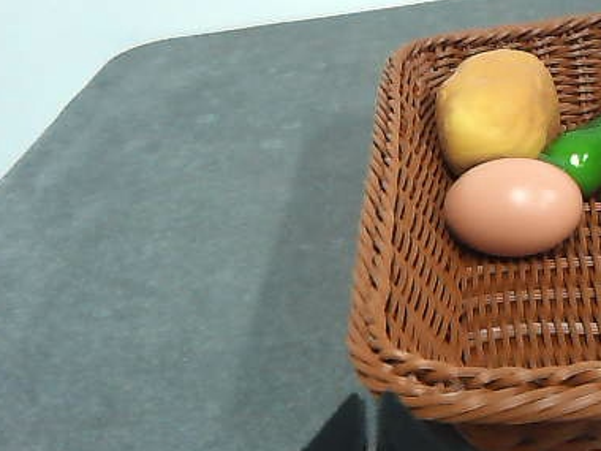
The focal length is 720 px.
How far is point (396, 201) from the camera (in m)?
0.286
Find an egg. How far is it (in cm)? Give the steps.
Pixel: (510, 208)
Edges: (445, 207), (582, 207)
Span in the image = 582 - 445 = 137 px
True span ≈ 5.9 cm
Distance = focal length * true span / span in the image = 720 * 5.9 / 137 = 31.0 cm
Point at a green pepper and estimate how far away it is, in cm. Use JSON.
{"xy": [593, 152], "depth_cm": 34.1}
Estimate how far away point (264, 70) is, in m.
0.616
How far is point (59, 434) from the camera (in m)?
0.293
